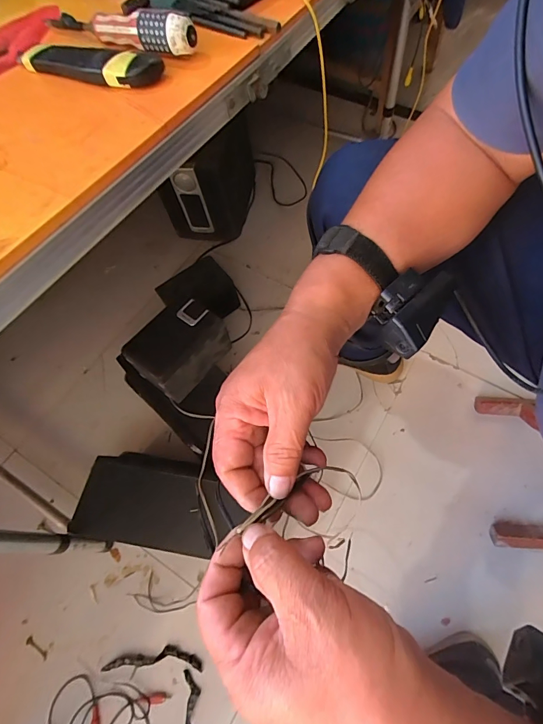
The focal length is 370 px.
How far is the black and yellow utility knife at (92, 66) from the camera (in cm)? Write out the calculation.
Edges: (19, 59), (164, 73)
Physical span across the line of sight ≈ 13.8 cm
Span in pixels = sqrt((164 - 19)^2 + (73 - 59)^2) = 146 px
Depth = focal length * physical span / span in pixels = 370 * 13.8 / 146 = 35.0 cm
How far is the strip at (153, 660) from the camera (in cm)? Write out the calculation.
Edges: (101, 668), (203, 669)
Physical span across the line of sight ≈ 15.9 cm
Span in pixels = sqrt((203 - 101)^2 + (669 - 668)^2) = 102 px
Depth = focal length * physical span / span in pixels = 370 * 15.9 / 102 = 57.7 cm
